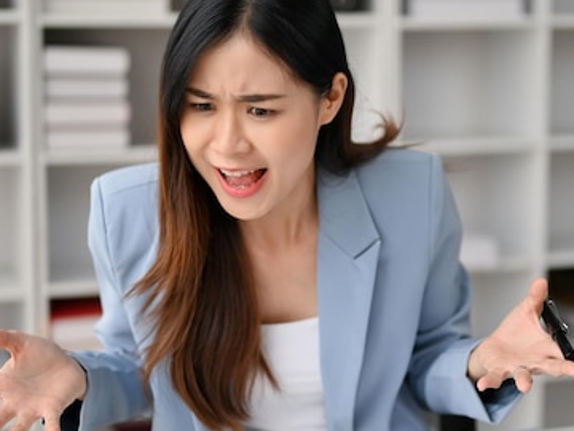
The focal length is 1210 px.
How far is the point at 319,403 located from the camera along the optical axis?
1.89m

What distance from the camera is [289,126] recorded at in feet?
5.60

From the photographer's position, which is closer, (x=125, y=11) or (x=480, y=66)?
(x=125, y=11)

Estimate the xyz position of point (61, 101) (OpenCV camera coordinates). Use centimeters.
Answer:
(-57, -29, 307)

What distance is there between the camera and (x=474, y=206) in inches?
146

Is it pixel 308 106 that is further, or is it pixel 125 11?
pixel 125 11

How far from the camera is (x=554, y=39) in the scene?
3.75 meters

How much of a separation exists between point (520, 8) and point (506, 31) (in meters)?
0.14

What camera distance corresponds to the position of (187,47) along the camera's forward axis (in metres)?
1.67

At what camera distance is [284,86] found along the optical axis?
5.56 ft

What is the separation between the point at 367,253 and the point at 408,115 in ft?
5.92

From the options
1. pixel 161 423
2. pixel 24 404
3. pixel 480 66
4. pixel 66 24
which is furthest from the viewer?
pixel 480 66

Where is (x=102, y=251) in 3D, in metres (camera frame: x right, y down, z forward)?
(-0.28, 0.05, 1.86)

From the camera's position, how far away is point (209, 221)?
6.04ft

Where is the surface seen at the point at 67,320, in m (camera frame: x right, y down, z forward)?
(-0.57, 0.27, 3.15)

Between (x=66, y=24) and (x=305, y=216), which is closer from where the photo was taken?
(x=305, y=216)

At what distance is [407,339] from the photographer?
6.16 ft

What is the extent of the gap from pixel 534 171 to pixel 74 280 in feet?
4.32

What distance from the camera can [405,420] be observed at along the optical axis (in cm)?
190

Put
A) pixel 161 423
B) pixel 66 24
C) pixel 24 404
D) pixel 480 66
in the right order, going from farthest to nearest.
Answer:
pixel 480 66, pixel 66 24, pixel 161 423, pixel 24 404

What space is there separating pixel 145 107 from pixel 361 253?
1.67 meters

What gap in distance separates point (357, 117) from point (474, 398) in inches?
63.6

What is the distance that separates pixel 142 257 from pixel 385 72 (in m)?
1.56
